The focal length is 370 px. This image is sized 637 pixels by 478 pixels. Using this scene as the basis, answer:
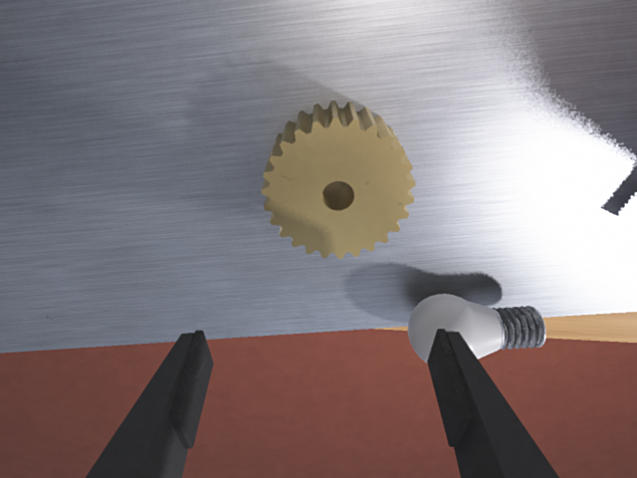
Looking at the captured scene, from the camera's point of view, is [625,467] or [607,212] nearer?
[607,212]

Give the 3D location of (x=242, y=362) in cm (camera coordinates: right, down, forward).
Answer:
(-28.2, 45.9, 138.2)

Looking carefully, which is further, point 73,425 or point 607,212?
point 73,425

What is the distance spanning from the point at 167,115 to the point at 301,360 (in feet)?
4.414

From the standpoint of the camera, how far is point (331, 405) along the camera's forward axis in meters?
1.517

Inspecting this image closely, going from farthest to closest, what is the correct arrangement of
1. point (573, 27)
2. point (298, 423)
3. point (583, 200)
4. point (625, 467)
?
point (625, 467) > point (298, 423) > point (583, 200) > point (573, 27)

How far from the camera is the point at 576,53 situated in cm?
11.2

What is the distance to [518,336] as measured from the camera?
0.475 feet

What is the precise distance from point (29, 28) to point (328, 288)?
0.433 feet

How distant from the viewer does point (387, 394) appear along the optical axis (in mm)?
1478

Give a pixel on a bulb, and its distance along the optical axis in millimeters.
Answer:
(475,325), 141 millimeters

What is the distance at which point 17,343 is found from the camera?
0.588ft

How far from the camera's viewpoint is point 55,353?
53.47 inches

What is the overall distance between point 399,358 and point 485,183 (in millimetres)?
1336

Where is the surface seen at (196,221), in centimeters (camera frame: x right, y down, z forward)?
(-4.7, -0.7, 14.3)

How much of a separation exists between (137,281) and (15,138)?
66 mm

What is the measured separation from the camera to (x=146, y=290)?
0.162 meters

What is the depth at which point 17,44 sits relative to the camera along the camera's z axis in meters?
0.111

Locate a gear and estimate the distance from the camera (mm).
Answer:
(331, 161), 107 mm
